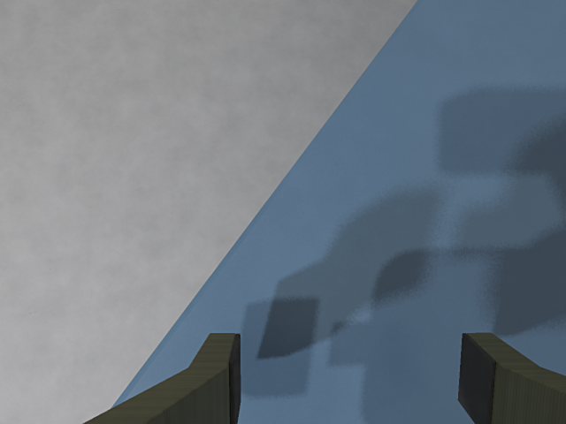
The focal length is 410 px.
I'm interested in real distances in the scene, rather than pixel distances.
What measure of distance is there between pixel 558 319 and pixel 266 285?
0.346 feet

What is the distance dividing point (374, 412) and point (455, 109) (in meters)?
0.12

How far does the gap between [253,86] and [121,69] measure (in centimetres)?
30.2

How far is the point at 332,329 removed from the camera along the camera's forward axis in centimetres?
13.8

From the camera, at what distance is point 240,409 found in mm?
129

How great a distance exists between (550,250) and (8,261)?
937mm

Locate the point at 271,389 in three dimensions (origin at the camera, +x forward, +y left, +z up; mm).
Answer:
(132, 4, -56)

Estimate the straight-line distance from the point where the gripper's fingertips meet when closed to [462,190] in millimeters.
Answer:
81

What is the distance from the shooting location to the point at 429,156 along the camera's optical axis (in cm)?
15.7

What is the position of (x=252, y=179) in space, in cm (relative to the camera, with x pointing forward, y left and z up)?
(92.4, 6.8, 7.2)

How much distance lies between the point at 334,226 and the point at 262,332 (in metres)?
0.04

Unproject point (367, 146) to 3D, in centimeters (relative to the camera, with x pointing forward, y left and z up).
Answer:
(15.4, -3.1, 2.5)

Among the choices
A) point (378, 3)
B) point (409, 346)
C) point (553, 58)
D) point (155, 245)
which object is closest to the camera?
point (409, 346)

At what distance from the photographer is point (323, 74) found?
1004 mm

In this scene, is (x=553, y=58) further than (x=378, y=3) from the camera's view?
No

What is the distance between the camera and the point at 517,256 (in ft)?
0.50

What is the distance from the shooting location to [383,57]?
0.16 metres

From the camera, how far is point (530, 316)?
0.483 feet

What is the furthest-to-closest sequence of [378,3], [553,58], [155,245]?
1. [378,3]
2. [155,245]
3. [553,58]

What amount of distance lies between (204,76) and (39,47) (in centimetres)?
37.2

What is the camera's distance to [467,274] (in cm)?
14.8

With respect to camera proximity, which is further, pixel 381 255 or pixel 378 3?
pixel 378 3

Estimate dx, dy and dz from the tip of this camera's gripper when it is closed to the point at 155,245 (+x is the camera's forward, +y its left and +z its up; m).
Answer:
(0.751, 0.287, -0.026)

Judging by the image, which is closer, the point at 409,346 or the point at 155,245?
the point at 409,346

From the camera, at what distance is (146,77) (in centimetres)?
94.9

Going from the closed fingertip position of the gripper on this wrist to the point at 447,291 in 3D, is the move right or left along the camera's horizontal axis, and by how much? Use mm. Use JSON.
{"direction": "right", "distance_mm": 39}
